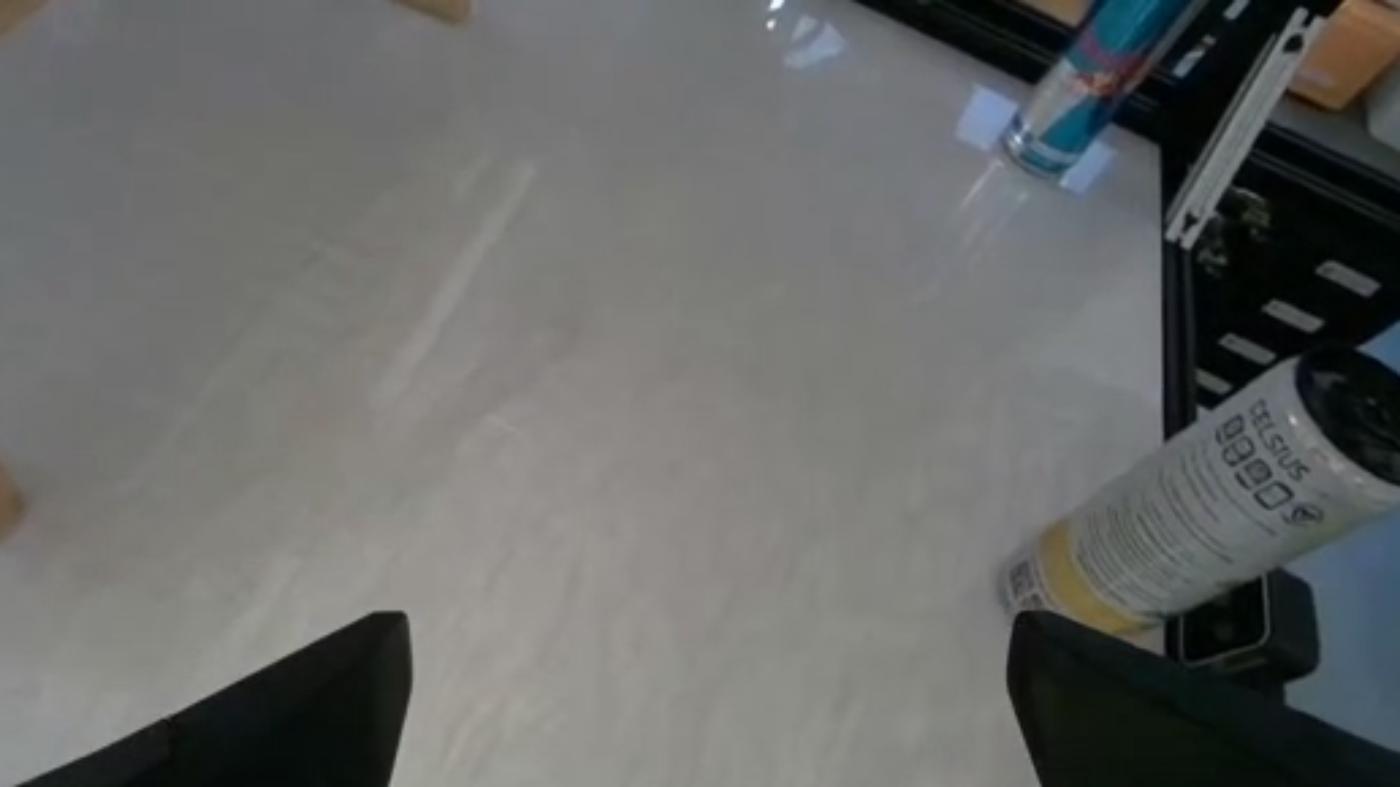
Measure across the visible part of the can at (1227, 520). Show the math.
Real size ≈ 5.5 cm
Edge pixels: (1184, 431), (1254, 575)
Size in the image = sqrt((1254 - 1184)^2 + (575 - 431)^2) = 160 px
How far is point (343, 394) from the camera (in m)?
0.364
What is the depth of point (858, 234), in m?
0.498
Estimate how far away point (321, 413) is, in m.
0.357
